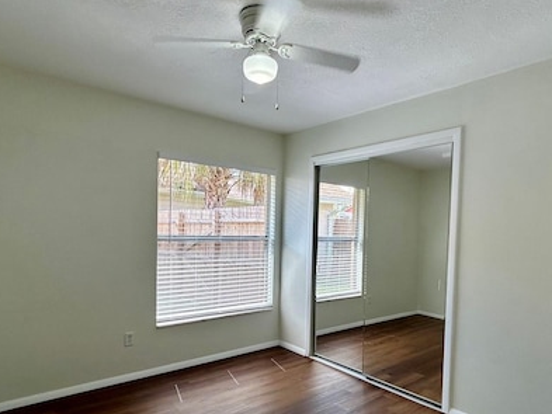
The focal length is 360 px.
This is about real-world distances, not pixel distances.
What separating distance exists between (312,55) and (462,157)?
1.49m

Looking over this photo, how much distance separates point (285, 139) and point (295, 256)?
1346mm

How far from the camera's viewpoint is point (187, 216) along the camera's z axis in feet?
11.6

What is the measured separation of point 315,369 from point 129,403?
1.68 m

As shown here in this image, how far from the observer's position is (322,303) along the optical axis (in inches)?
156

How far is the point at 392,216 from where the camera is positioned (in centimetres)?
439

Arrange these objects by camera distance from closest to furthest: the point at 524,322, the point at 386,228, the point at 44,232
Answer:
the point at 524,322 < the point at 44,232 < the point at 386,228

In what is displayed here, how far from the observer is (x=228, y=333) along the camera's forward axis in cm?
370

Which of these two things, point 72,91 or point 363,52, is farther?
point 72,91

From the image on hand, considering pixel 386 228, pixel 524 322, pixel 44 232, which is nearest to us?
pixel 524 322

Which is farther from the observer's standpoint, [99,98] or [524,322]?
[99,98]

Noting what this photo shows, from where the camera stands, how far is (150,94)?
3.19 meters

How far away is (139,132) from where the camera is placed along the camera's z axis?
129 inches

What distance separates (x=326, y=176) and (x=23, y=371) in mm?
3146

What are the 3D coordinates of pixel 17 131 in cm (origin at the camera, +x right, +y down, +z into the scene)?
(-184, -52, 276)

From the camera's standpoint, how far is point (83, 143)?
9.91ft

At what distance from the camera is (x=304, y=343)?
3816mm

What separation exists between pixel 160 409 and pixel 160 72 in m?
2.46

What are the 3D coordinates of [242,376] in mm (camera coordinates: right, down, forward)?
(-306, 1582, 3203)

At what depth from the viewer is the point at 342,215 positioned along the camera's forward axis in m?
4.08

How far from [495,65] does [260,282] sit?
2.90 metres

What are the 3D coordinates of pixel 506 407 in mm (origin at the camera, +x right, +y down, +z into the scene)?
(1559, 1359, 2226)

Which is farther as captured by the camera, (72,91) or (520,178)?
(72,91)
